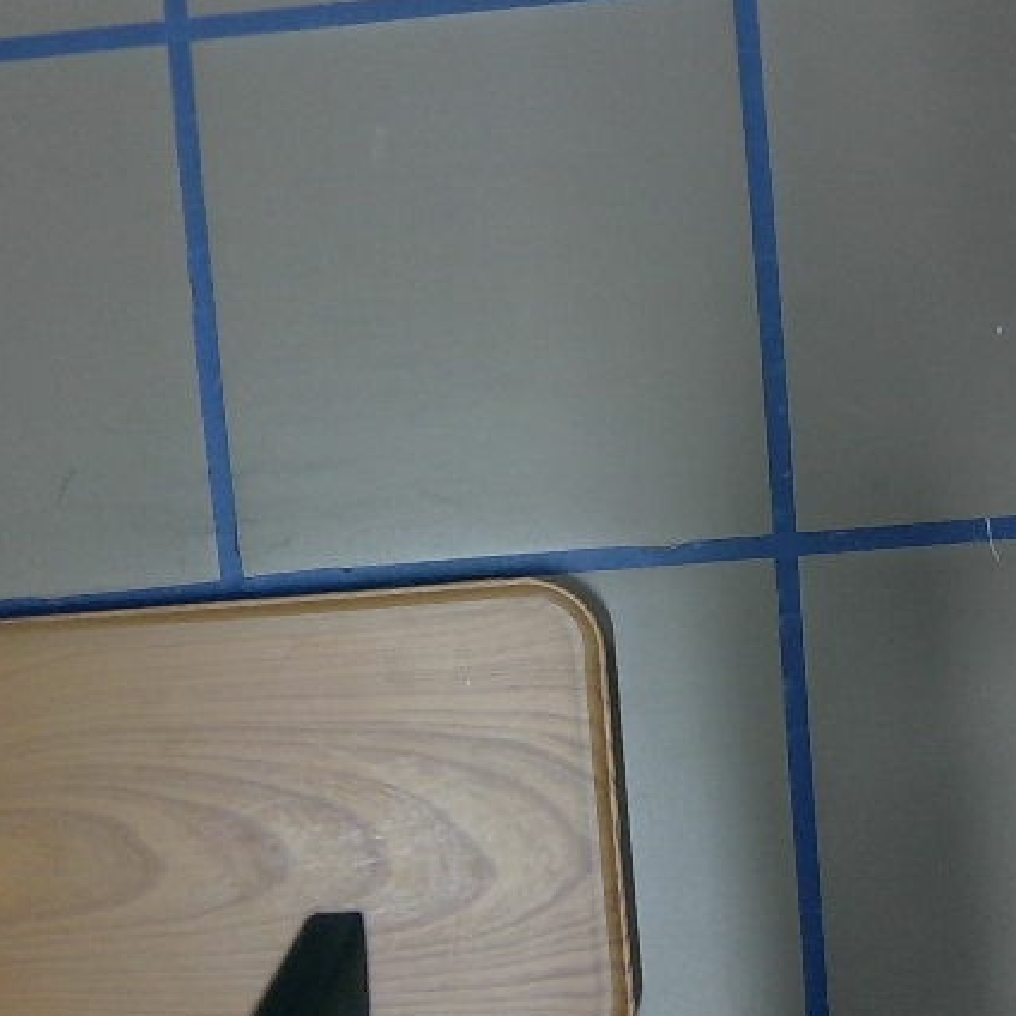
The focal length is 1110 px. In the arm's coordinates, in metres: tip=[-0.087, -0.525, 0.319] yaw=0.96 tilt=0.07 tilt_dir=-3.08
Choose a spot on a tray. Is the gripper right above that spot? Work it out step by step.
Tray: pixel (156, 784)
Where the gripper would land: (675, 629)
Offset right in the picture ≈ -0.231 m
Offset up in the picture ≈ -0.069 m
Picture right, in the arm's axes = (cos(yaw), sin(yaw)) = (cos(0.96), sin(0.96)) = (0.574, 0.819)
Picture up, in the arm's axes = (-sin(yaw), cos(yaw)) = (-0.819, 0.574)
Move = offset right * picture right + offset up * picture up = -0.231 * (0.574, 0.819) + (-0.069) * (-0.819, 0.574) = (-0.076, -0.229) m
New position = tip + move = (-0.087, -0.525) + (-0.076, -0.229) = (-0.163, -0.754) m
Distance to move = sqrt((-0.076)^2 + (-0.229)^2) = 0.241 m
Lined up (within 0.02 m)? 0.241 >= 0.02, so no
